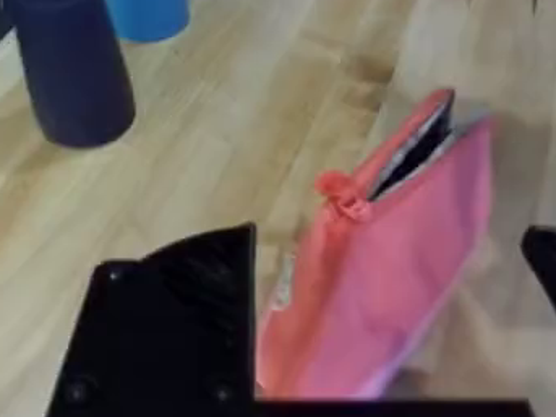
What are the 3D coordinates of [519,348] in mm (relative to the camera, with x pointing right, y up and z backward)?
(156, -90, -390)

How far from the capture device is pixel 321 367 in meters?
0.31

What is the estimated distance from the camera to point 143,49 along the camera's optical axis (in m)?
0.50

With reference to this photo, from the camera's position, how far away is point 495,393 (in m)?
0.37

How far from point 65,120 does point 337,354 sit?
0.25 meters

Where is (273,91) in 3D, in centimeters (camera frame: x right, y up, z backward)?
(-0.4, 9.6, -48.4)

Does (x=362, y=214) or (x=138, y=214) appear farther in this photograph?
(x=138, y=214)

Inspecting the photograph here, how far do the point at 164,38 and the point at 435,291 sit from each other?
0.31 metres

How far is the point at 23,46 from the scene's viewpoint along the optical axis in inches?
14.54

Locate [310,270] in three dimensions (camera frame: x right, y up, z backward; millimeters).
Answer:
(17, -33, -316)

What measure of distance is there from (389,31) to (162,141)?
237 millimetres

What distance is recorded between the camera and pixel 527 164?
470mm

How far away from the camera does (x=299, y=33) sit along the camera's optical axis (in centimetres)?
52.4

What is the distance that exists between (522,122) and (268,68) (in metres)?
0.22

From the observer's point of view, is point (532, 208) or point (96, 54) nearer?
point (96, 54)

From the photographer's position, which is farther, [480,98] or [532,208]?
[480,98]

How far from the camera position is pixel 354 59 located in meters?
0.51

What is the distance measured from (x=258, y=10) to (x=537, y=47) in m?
0.26

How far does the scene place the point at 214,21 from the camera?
1.714ft

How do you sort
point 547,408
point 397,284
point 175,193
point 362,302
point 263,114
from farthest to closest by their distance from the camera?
point 263,114 → point 175,193 → point 547,408 → point 397,284 → point 362,302

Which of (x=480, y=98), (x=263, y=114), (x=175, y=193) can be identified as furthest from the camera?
(x=480, y=98)

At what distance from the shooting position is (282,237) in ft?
1.36

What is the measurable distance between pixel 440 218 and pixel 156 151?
212 mm
